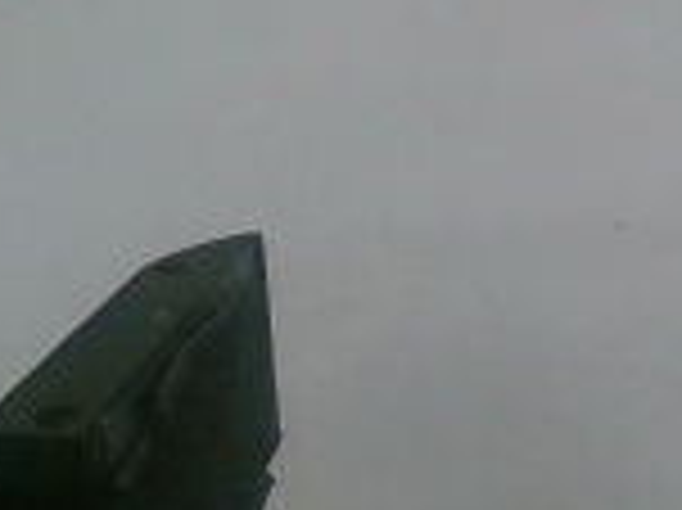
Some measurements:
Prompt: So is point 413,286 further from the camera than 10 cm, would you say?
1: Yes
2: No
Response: 1

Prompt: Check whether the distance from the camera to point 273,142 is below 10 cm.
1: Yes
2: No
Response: 2

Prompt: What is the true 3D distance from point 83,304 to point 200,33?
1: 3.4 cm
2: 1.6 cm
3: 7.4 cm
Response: 3

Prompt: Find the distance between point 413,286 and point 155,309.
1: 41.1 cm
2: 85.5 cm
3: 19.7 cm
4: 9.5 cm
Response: 4

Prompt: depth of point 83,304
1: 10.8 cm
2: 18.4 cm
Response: 2

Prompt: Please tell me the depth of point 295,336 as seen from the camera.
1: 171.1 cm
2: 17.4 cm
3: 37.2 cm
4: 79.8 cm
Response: 2

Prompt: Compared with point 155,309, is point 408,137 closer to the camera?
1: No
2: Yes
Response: 1

